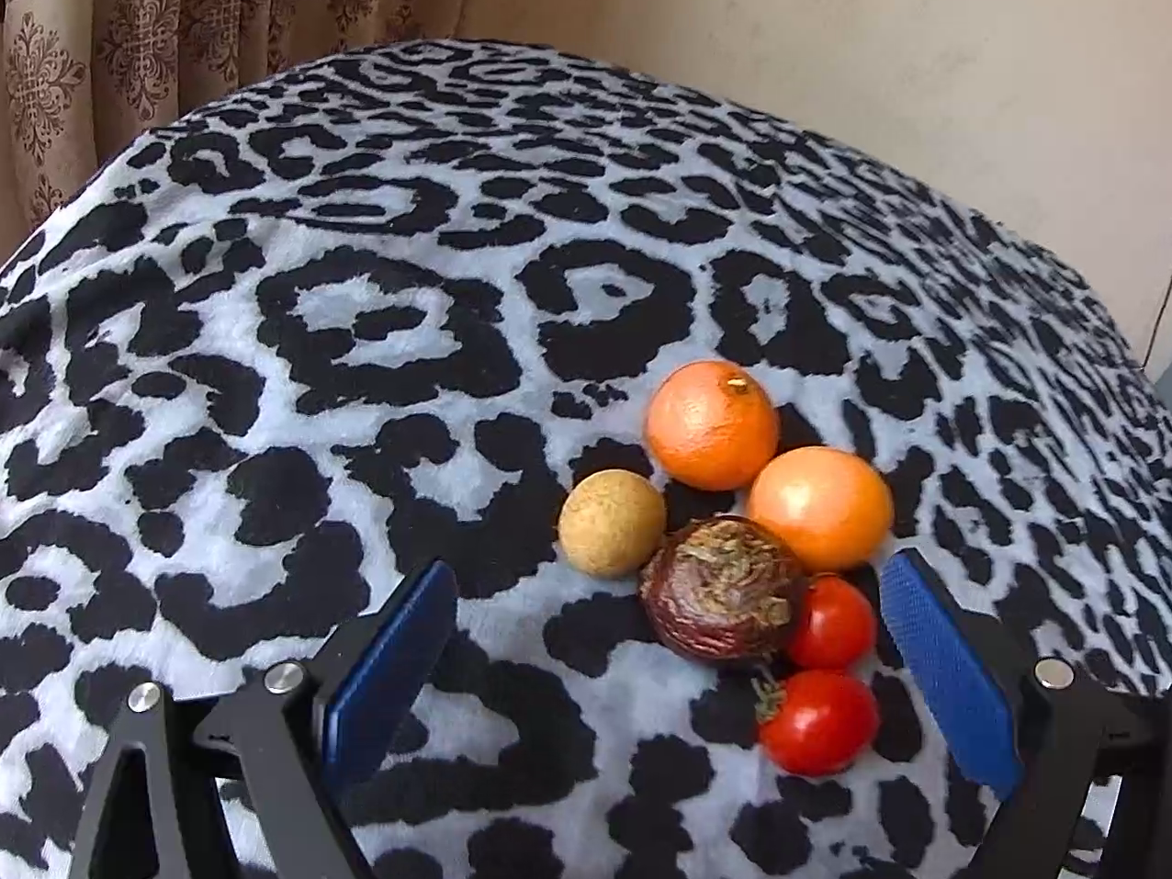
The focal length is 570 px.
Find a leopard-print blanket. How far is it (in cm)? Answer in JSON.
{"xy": [334, 334], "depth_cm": 16.4}
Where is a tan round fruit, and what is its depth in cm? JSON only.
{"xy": [610, 529], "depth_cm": 13.3}
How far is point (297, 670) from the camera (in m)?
0.065
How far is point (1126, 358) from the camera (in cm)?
39.0
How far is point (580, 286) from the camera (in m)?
0.216
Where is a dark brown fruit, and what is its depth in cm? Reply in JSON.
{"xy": [722, 591], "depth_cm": 12.7}
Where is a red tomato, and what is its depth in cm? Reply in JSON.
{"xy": [824, 719], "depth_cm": 11.2}
